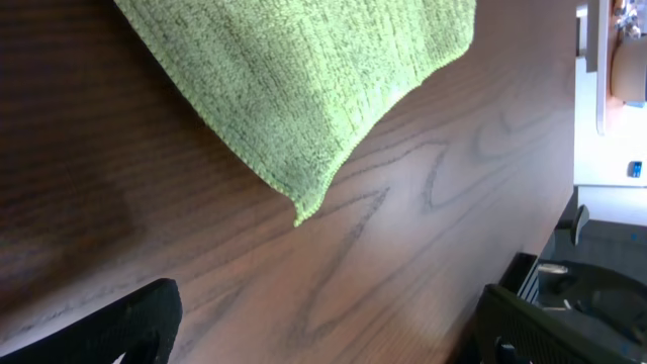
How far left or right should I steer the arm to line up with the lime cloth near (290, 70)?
0.015m to the left
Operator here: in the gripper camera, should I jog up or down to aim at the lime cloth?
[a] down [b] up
b
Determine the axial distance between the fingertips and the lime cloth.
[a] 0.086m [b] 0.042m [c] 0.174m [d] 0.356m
a
